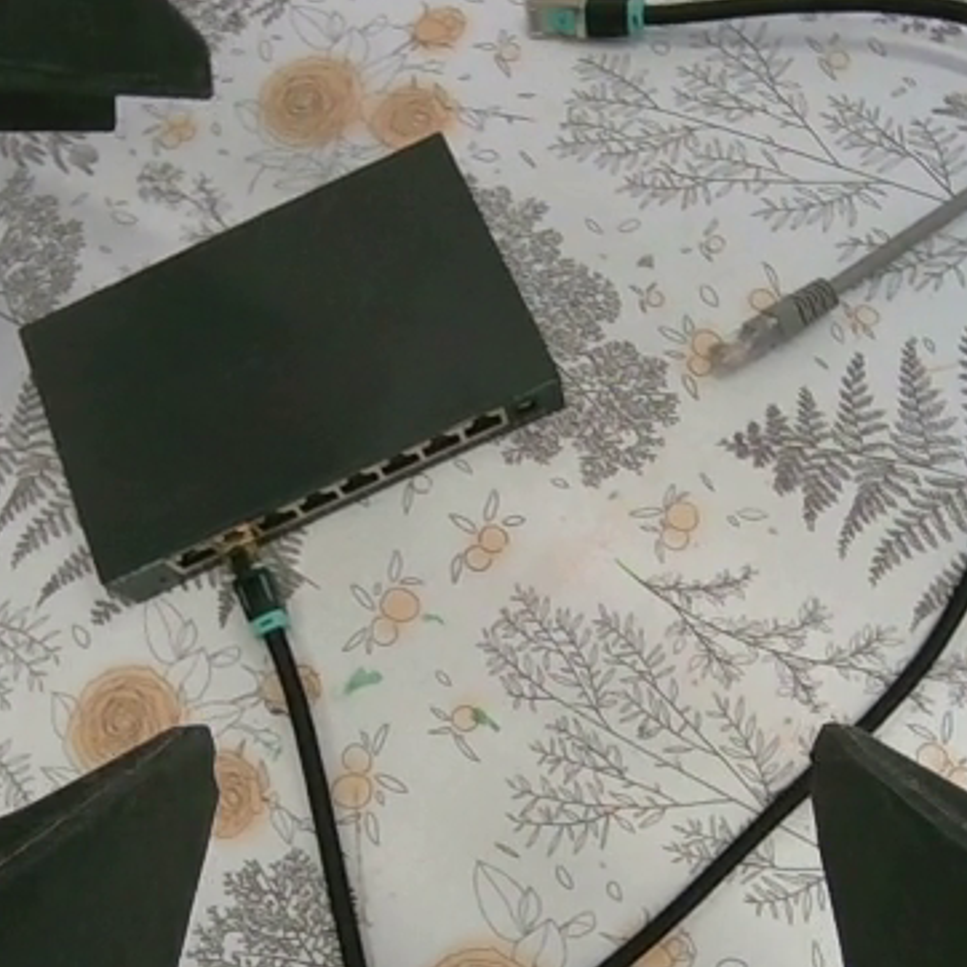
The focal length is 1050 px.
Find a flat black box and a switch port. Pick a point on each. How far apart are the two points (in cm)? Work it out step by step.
Flat black box: at (295, 353), depth ≈ 33.7 cm
Switch port: at (284, 524), depth ≈ 34.2 cm
Difference across the image ≈ 5.5 cm
Depth difference = 34.2 - 33.7 = 0.5 cm
Total distance = √(difference across the image² + depth difference²) = √(5.5² + 0.5²) = 5.5 cm
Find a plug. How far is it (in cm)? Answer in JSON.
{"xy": [260, 607], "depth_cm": 32.8}
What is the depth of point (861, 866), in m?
0.13
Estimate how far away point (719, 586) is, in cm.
32.8
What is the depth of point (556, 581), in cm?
33.5
